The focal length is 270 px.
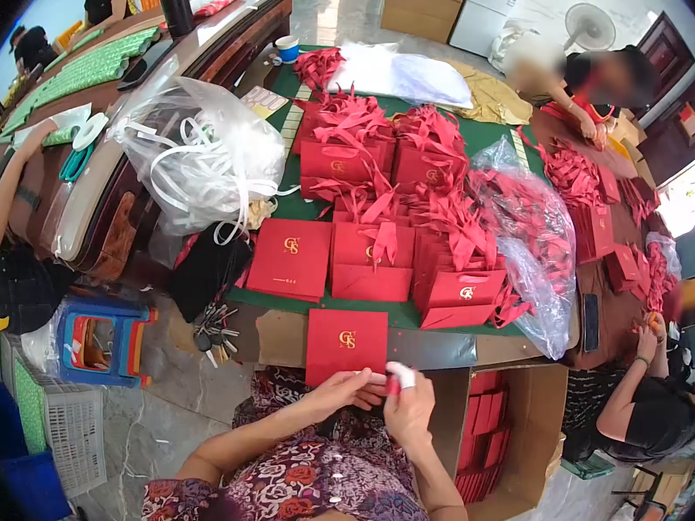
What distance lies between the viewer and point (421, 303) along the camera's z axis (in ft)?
1.548

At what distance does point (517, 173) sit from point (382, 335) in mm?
451

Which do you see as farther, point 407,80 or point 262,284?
point 407,80

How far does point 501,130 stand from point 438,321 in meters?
0.653

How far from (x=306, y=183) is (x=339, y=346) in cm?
30.1

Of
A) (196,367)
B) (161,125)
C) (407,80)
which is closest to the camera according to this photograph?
(161,125)

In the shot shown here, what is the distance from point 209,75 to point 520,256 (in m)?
0.705

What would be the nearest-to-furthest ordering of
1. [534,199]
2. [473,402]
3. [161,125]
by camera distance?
1. [161,125]
2. [534,199]
3. [473,402]

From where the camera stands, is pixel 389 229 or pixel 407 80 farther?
pixel 407 80

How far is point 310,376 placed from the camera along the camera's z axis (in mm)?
440

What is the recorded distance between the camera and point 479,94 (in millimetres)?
697

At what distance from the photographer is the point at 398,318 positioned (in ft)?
1.575

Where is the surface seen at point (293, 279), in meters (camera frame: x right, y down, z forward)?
(-0.096, 0.034, 0.470)

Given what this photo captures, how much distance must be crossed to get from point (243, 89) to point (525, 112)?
0.939m

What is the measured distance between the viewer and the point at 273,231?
1.626 feet

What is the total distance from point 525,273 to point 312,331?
39.6 centimetres

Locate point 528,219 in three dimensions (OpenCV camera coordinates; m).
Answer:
(0.374, -0.085, 0.461)

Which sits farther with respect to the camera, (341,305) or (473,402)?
(473,402)

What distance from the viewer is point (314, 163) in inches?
18.37

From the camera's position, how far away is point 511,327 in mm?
480

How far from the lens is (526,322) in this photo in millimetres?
479

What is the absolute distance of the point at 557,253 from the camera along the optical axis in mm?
450

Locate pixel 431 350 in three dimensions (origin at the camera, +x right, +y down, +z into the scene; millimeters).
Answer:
(160, 174, 479)
